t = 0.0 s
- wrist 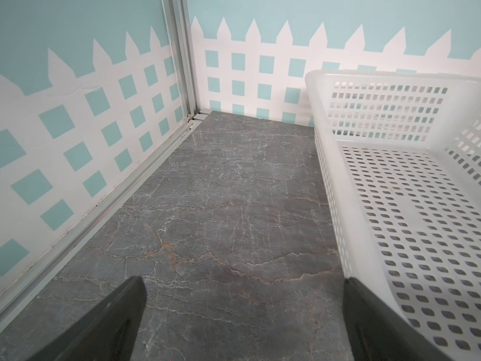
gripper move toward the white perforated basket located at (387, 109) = Right 9.3 inches, up 1.2 inches and forward 10.4 inches
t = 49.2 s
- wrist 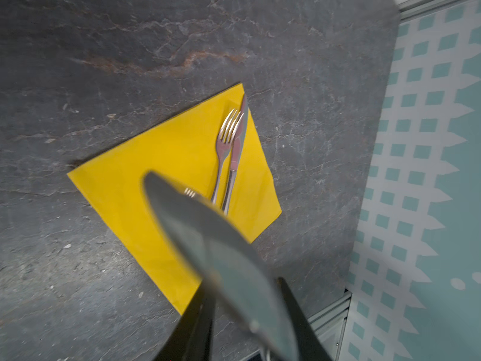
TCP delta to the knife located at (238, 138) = Left 0.0 inches, up 0.4 inches and forward 7.6 inches
